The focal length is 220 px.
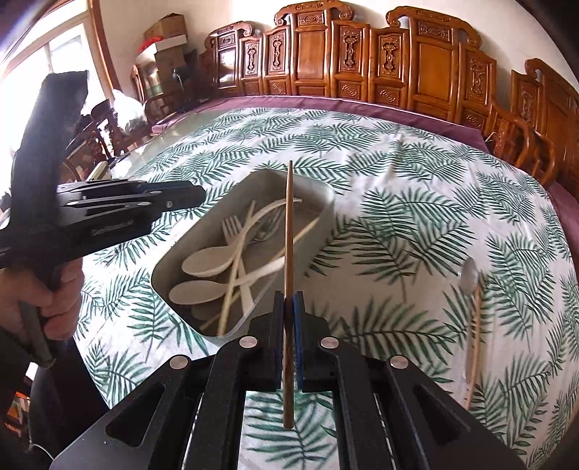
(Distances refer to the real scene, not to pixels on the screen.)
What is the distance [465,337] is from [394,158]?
1.095 feet

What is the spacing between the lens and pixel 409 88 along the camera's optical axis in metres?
0.806

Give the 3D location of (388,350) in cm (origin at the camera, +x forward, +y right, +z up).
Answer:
(17.5, 9.4, -9.9)

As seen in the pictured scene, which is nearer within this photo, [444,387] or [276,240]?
[444,387]

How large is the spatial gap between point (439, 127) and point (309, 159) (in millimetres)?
806

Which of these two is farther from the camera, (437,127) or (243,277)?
(437,127)

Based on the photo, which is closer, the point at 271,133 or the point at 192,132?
the point at 271,133

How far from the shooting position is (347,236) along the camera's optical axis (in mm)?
267

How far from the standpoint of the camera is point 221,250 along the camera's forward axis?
252mm

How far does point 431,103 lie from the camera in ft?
2.577

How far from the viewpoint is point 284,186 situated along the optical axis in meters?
0.289

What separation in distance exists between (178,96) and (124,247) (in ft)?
5.385

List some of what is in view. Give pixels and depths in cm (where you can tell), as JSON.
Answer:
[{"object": "grey metal tray", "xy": [328, 197], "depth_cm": 25.1}, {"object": "dark brown chopstick", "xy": [288, 224]}, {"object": "metal spoon", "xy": [470, 278], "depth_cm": 19.7}, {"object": "fork", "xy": [232, 226], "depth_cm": 27.4}, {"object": "light wooden chopstick", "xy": [474, 347]}]

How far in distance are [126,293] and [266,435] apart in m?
0.256

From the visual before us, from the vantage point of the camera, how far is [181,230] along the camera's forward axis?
316mm

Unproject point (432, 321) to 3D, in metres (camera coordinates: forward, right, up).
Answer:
(0.183, 0.147, -0.079)

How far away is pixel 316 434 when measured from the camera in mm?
136

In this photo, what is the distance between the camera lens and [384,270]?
0.230m
